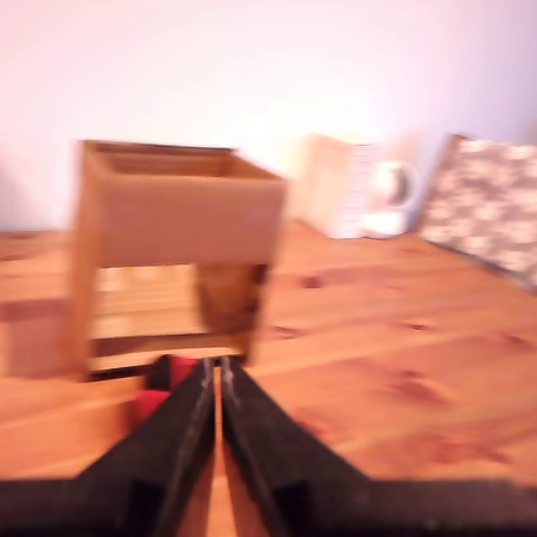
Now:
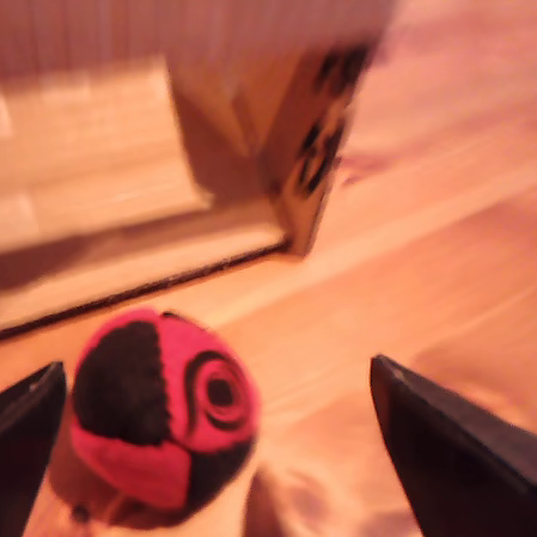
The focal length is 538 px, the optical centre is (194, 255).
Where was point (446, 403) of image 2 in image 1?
on the gripper
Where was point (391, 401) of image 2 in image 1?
on the gripper
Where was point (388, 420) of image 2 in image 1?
on the gripper
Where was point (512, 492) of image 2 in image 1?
on the gripper
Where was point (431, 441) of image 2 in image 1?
on the gripper
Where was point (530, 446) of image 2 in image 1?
on the gripper
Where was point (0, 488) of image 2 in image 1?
on the gripper
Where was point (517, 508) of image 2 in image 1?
on the gripper
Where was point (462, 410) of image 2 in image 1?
on the gripper
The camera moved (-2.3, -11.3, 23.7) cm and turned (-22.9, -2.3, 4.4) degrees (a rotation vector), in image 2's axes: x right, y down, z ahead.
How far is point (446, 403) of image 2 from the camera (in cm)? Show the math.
In image 1: it moves with the camera, so can't triangulate
Depth by eye ≈ 10.0 cm
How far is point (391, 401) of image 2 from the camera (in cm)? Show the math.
In image 1: it moves with the camera, so can't triangulate
Depth by eye ≈ 11.4 cm
